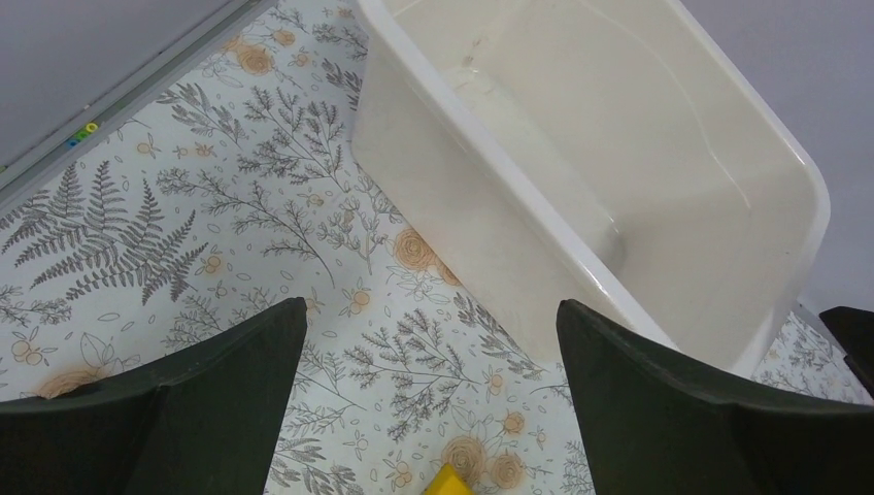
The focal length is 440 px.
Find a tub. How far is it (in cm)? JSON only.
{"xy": [590, 165], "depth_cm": 46.5}
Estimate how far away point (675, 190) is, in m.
0.412
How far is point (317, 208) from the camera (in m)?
0.378
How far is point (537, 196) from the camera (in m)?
0.237
